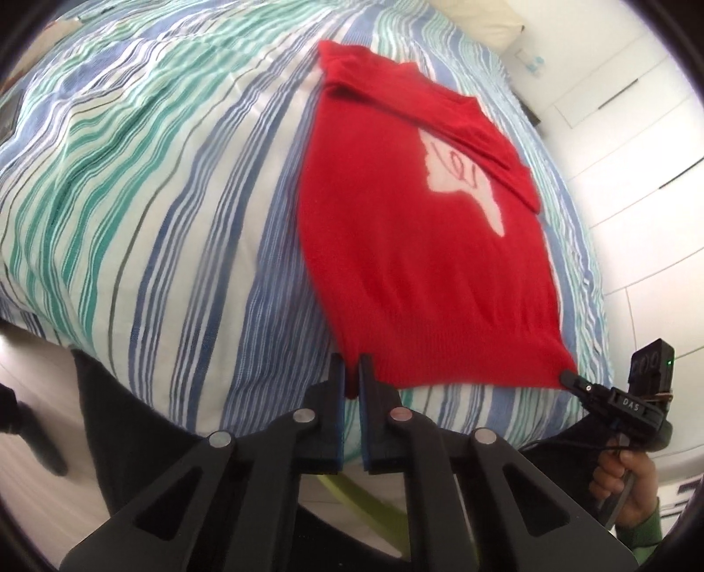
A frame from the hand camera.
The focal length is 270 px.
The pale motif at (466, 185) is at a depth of 26.2 centimeters.
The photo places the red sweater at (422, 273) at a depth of 18.6 centimeters.
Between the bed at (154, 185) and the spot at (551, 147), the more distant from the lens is the spot at (551, 147).
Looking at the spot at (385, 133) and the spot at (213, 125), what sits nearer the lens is the spot at (213, 125).
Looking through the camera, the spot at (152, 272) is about 11.2 centimeters away.
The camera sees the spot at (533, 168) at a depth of 45.3 centimeters.
